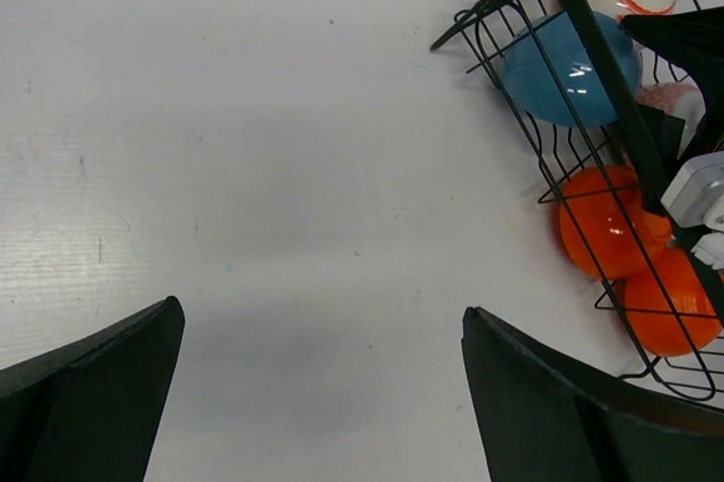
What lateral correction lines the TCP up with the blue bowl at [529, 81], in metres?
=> right: 0.162 m
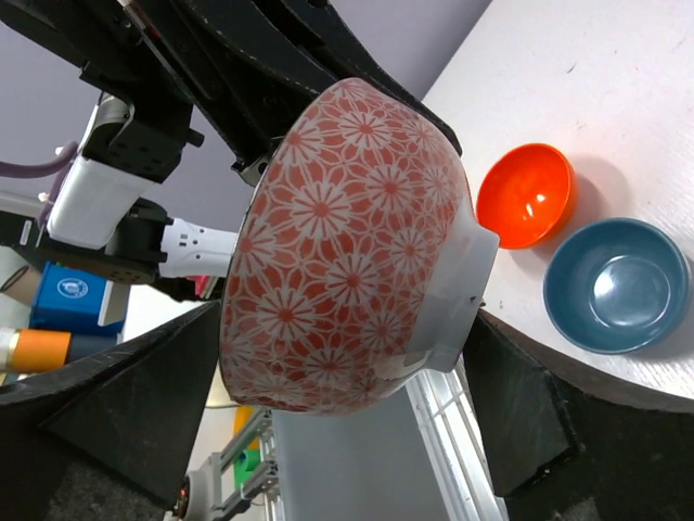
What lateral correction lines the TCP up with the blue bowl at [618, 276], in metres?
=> right: 0.243 m
